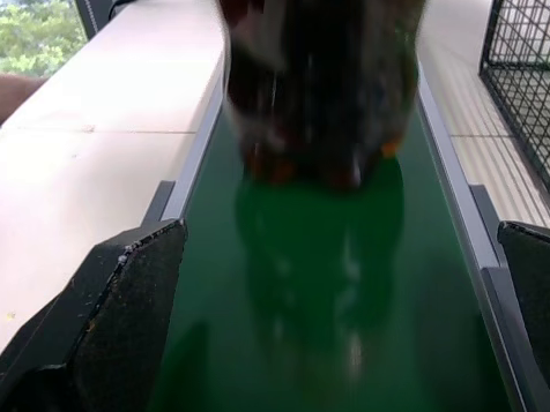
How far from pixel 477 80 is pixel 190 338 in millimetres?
333

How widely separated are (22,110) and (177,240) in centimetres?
33.6

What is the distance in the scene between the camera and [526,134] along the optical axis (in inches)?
11.53

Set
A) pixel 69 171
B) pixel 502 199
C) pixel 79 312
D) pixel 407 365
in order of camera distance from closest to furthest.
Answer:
pixel 79 312 < pixel 407 365 < pixel 502 199 < pixel 69 171

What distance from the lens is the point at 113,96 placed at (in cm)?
36.6

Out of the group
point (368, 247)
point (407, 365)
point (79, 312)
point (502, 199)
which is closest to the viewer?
point (79, 312)

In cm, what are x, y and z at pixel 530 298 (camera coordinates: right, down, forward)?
(4.9, 1.8, 8.4)

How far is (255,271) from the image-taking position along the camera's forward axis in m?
0.119

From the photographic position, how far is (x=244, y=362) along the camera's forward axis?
0.101 metres

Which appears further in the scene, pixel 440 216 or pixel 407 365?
pixel 440 216

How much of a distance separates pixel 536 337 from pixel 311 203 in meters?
0.071

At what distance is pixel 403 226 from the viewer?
0.420 feet

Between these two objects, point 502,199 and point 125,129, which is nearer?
point 502,199

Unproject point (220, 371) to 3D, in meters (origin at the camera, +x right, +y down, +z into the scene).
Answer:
(-0.012, 0.036, 0.100)

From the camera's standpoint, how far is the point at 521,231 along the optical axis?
3.47 inches

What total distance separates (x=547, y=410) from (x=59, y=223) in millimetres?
237

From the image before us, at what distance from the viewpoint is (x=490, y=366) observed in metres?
0.096

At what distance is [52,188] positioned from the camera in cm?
27.6

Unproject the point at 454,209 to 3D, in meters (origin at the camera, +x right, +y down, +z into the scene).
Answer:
(0.053, 0.001, 0.133)

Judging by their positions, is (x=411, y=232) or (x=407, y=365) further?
(x=411, y=232)

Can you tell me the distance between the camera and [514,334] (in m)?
0.098

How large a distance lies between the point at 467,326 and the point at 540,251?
3.0 centimetres

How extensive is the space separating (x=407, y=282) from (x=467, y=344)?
0.81 inches
